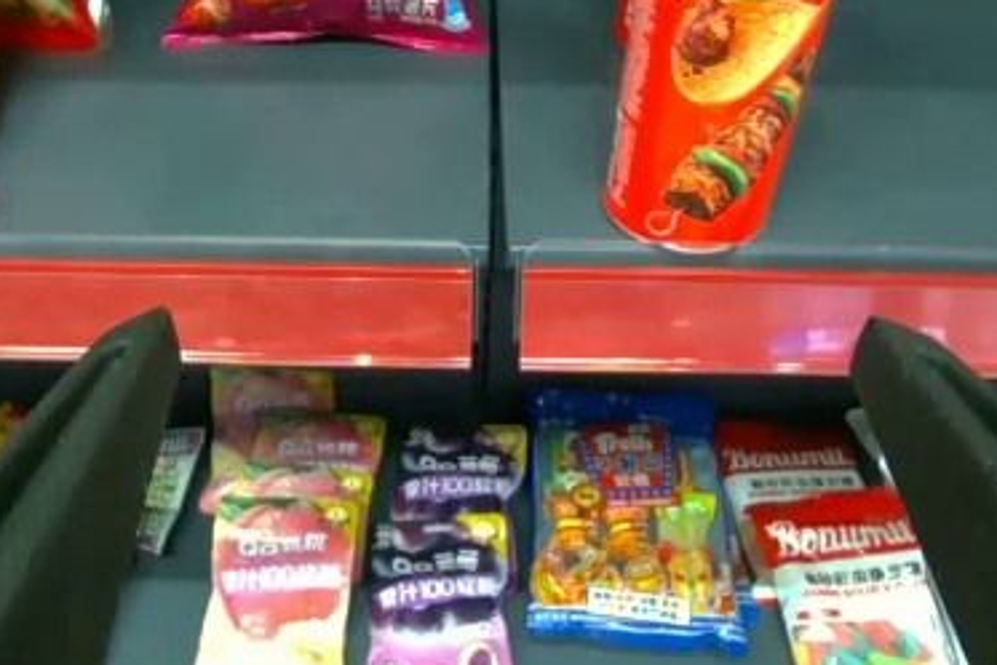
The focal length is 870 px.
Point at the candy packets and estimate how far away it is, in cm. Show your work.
Position in the image: (642, 516)
Edges: (539, 517), (729, 524)
Span in the image = √((729 − 539)² + (524 − 517)²) = 190 px
True span ≈ 15.1 cm
Distance = focal length × true span / span in the image = 870 × 15.1 / 190 = 69.1 cm
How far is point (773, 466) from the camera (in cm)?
74.2
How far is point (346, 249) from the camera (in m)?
0.314
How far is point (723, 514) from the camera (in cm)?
70.2
